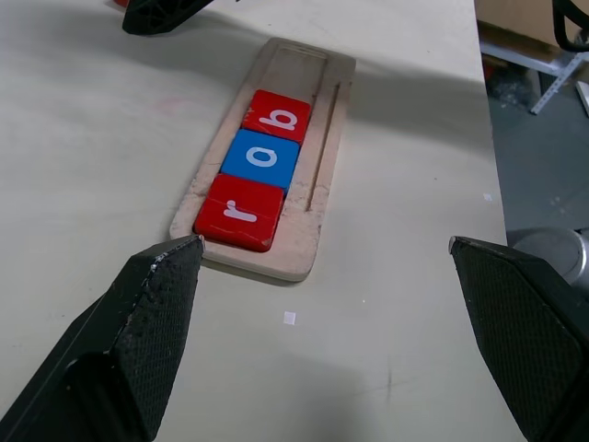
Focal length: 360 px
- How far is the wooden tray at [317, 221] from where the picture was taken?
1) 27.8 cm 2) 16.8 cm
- 2
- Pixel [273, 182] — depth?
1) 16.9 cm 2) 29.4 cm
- 1
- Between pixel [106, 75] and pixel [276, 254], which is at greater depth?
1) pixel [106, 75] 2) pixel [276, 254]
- 1
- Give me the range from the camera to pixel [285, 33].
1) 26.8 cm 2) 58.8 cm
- 1
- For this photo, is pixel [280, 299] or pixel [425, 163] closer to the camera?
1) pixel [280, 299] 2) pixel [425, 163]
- 1
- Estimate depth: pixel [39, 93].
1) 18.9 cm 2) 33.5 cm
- 1
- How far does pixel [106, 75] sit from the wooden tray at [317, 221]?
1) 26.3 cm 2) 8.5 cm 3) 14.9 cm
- 3
